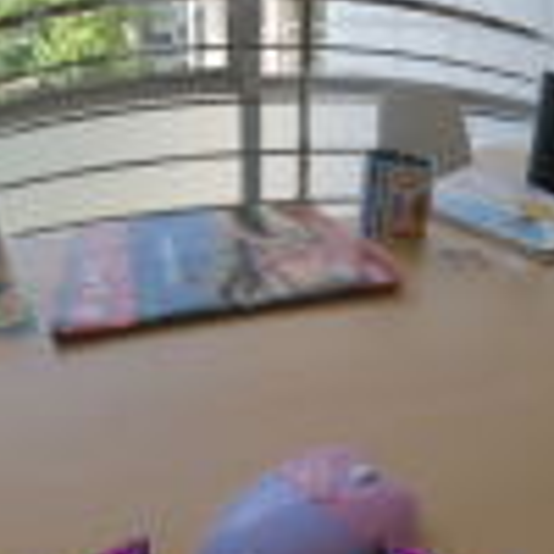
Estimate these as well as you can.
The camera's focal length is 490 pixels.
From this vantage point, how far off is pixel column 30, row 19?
Looking through the camera, pixel column 30, row 19 is about 135 centimetres away.
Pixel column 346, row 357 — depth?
Along the camera's viewing axis, pixel column 346, row 357 is 32 centimetres out.
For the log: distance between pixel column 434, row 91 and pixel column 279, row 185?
The Euclidean distance from pixel column 434, row 91 to pixel column 279, row 185 measures 72 centimetres.
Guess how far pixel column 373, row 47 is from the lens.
The range from the camera to pixel column 373, row 47 is 168 centimetres.
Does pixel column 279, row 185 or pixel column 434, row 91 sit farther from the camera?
Comparing pixel column 434, row 91 and pixel column 279, row 185, the more distant object is pixel column 279, row 185.
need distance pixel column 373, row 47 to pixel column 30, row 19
The distance from pixel column 373, row 47 to pixel column 30, row 19 is 124 centimetres.
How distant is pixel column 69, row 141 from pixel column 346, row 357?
As the crow flies, pixel column 346, row 357 to pixel column 69, row 141 is 166 centimetres.
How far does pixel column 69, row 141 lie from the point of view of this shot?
From the look of it, pixel column 69, row 141 is 165 centimetres from the camera.
